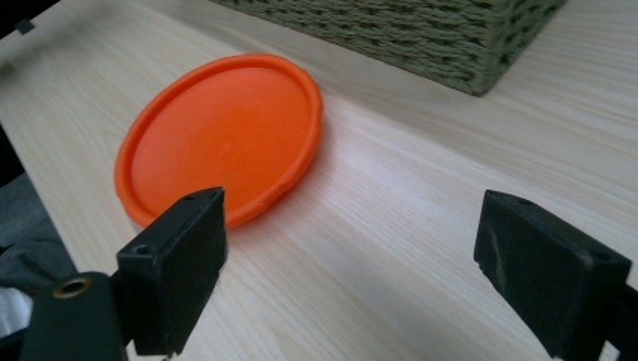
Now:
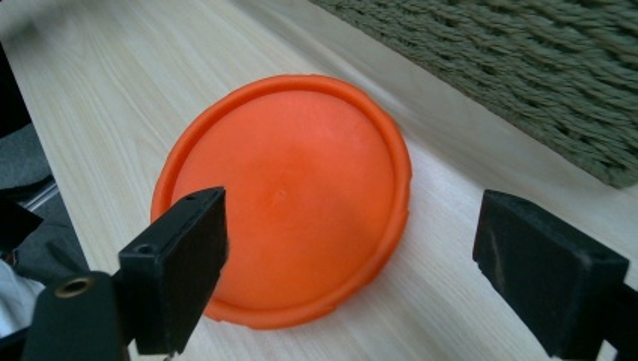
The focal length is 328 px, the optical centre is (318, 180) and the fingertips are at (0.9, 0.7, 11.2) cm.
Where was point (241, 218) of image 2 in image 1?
[194, 169]
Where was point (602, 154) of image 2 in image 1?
[458, 69]
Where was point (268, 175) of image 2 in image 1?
[215, 135]
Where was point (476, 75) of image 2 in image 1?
[368, 34]
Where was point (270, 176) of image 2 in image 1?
[216, 135]
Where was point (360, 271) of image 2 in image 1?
[285, 172]
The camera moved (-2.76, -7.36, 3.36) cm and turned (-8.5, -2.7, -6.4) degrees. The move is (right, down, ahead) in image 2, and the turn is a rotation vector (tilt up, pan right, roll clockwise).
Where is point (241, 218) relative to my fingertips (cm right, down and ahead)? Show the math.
In image 1: (194, 169)
Lens distortion: small
Corrected for the turn = (194, 169) rotated by (8.5, 2.7, 6.4) degrees = (214, 107)
Parallax in y = 107 - 218 = -111 px
Pixels from centre = 107 - 180 = -73 px
Depth = (focal length * move down - pixels from centre * move ahead) / parallax = (328 * (-7.36) - (-73) * 3.36) / (-111) = (-2414.08 - (-245.28)) / (-111) = -2168.8 / (-111) = 19.5 cm
Right of the camera = (x - centre x) * depth / focal length = (241 - 318) * 19.5 / 328 = -4.6 cm
Down from the camera = (y - centre y) * depth / focal length = (218 - 180) * 19.5 / 328 = 2.3 cm
From the fingertips = (right, down, depth) - fingertips = (-4.6, 2.3, 19.5) - (0.9, 0.7, 11.2) = (-5.5, 1.6, 8.3) cm
If I closed now, would that point be between the fingertips? no
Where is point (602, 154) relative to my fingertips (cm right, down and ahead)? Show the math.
In image 1: (458, 69)
Lens distortion: small
Corrected for the turn = (458, 69) rotated by (8.5, 2.7, 6.4) degrees = (502, 27)
Parallax in y = 27 - 154 = -127 px
Pixels from centre = 27 - 180 = -153 px
Depth = (focal length * move down - pixels from centre * move ahead) / parallax = (328 * (-7.36) - (-153) * 3.36) / (-127) = (-2414.08 - (-514.08)) / (-127) = -1900 / (-127) = 15.0 cm
Right of the camera = (x - centre x) * depth / focal length = (602 - 318) * 15.0 / 328 = 13.0 cm
Down from the camera = (y - centre y) * depth / focal length = (154 - 180) * 15.0 / 328 = -1.2 cm
From the fingertips = (right, down, depth) - fingertips = (13.0, -1.2, 15.0) - (0.9, 0.7, 11.2) = (12.1, -1.9, 3.8) cm
If I closed now, would that point be between the fingertips? no
